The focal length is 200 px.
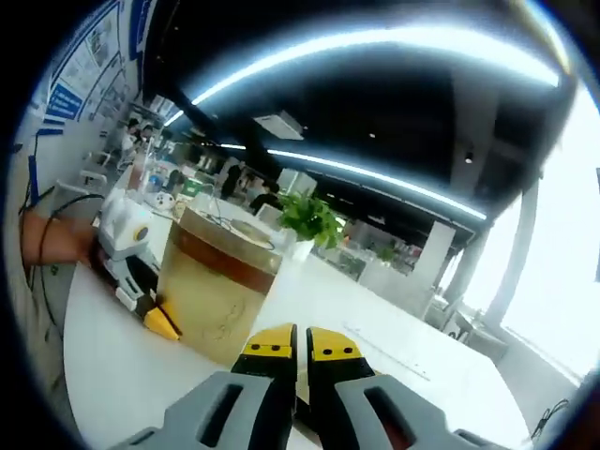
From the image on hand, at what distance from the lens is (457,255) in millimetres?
4377

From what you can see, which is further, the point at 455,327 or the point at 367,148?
the point at 367,148

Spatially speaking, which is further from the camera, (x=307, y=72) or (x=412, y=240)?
(x=412, y=240)

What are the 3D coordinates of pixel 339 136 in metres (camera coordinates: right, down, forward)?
(0.623, -1.874, 3.594)

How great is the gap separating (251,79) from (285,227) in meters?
3.356

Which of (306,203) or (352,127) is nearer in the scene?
(306,203)

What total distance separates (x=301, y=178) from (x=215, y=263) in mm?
5654

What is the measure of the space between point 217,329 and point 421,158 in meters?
3.741

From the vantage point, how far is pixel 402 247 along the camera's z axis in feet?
17.353

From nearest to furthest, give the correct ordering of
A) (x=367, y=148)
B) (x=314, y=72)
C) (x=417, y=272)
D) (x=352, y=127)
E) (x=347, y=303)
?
(x=347, y=303), (x=314, y=72), (x=352, y=127), (x=367, y=148), (x=417, y=272)

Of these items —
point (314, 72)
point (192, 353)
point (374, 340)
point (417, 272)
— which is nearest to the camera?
point (192, 353)

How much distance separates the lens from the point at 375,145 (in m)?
3.330

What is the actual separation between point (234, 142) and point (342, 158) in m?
3.329

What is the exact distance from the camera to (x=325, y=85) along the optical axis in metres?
2.358

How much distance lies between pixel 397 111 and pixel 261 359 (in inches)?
119.00

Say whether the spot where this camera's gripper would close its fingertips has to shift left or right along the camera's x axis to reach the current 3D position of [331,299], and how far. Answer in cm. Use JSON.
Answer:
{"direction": "right", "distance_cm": 6.9}

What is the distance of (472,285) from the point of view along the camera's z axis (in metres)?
2.730

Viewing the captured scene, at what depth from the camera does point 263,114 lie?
3.827m

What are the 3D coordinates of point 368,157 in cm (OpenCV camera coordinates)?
(125.8, -154.3, 381.3)

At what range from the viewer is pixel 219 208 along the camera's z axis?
1.258 meters

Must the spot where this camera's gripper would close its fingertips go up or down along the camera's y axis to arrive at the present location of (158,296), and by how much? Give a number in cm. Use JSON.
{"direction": "down", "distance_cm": 2.5}

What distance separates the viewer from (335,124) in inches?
128.34

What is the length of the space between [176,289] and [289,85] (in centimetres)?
348.0

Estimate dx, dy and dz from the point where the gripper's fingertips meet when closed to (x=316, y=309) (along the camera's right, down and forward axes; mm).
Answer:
(11, 160, 392)

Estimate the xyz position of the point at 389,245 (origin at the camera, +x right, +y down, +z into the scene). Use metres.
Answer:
(2.346, 0.398, 5.432)

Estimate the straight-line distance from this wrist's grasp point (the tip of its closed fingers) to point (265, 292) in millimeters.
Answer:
77

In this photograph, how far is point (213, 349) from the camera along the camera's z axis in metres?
0.191
